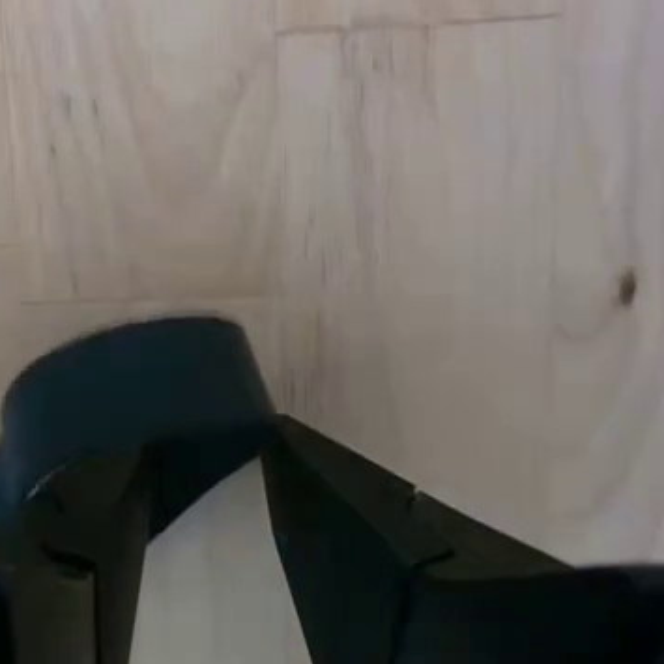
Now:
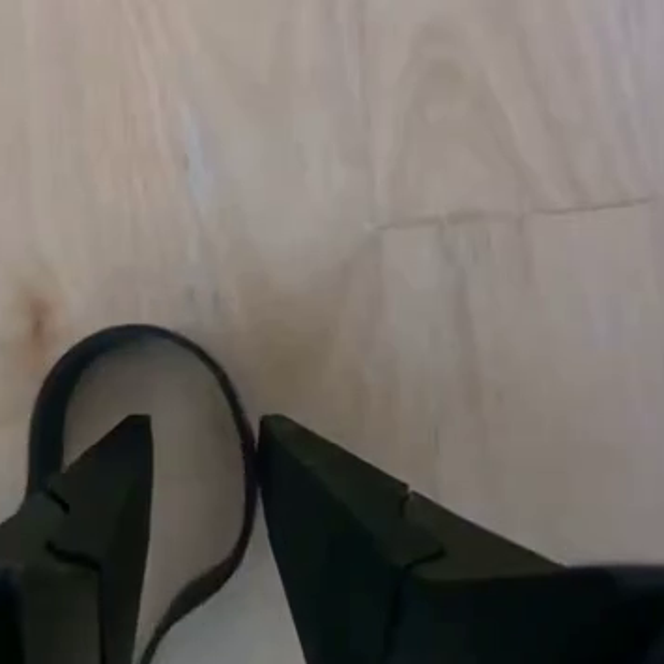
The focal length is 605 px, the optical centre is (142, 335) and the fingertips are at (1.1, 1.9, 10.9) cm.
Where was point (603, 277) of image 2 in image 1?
[502, 100]
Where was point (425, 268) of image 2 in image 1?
[323, 82]
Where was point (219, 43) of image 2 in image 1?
out of view
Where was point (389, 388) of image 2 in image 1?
[277, 209]
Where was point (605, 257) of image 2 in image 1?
[506, 77]
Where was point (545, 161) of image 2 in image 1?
out of view
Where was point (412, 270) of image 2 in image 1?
[309, 83]
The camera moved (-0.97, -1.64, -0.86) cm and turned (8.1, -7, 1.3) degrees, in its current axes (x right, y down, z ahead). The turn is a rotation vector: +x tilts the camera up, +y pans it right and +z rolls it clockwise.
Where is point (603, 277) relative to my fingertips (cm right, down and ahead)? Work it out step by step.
Same point in image 1: (502, 100)
Lens distortion: small
Corrected for the turn = (502, 100) rotated by (-8.1, 7, -1.3) degrees = (585, 170)
Disparity in y = 170 - 277 = -107 px
Pixels from centre = 170 - 335 = -165 px
Depth = (focal length * move down - pixels from centre * move ahead) / disparity = (605 * (-1.64) - (-165) * (-0.86)) / (-107) = (-992.2 - 141.9) / (-107) = -1134.1 / (-107) = 10.6 cm
Right of the camera = (x - centre x) * depth / focal length = (603 - 142) * 10.6 / 605 = 8.1 cm
Down from the camera = (y - centre y) * depth / focal length = (277 - 335) * 10.6 / 605 = -1.0 cm
Offset = (right, down, depth) - fingertips = (8.1, -1.0, 10.6) - (1.1, 1.9, 10.9) = (7.0, -2.9, -0.3) cm
Between the fingers? no
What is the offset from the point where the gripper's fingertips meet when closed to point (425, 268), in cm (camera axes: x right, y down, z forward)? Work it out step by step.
Same point in image 1: (323, 82)
Lens distortion: small
Corrected for the turn = (323, 82) rotated by (-8.1, 7, -1.3) degrees = (391, 164)
Disparity in y = 164 - 268 = -104 px
Pixels from centre = 164 - 335 = -171 px
Depth = (focal length * move down - pixels from centre * move ahead) / disparity = (605 * (-1.64) - (-171) * (-0.86)) / (-104) = (-992.2 - 147.06) / (-104) = -1139.26 / (-104) = 11.0 cm
Right of the camera = (x - centre x) * depth / focal length = (425 - 142) * 11.0 / 605 = 5.1 cm
Down from the camera = (y - centre y) * depth / focal length = (268 - 335) * 11.0 / 605 = -1.2 cm
Offset = (right, down, depth) - fingertips = (5.1, -1.2, 11.0) - (1.1, 1.9, 10.9) = (4.0, -3.1, 0.1) cm
Between the fingers? no
